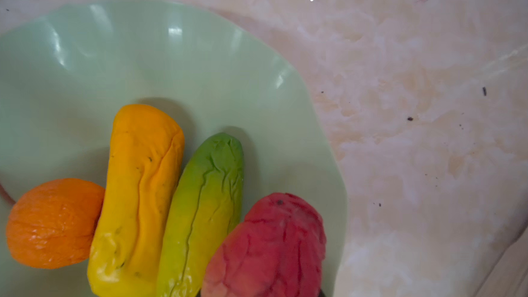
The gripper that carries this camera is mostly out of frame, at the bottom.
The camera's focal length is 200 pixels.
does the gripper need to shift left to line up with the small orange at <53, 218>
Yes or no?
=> Yes.
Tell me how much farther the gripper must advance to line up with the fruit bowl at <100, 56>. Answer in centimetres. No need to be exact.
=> 8
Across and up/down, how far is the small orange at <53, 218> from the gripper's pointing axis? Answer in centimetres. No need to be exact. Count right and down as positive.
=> [-10, -2]
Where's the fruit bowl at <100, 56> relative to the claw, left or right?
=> left
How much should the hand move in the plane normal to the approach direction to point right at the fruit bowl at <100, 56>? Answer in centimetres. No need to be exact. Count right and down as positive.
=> [-9, -9]
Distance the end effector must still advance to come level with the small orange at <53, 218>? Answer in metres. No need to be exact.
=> 0.02
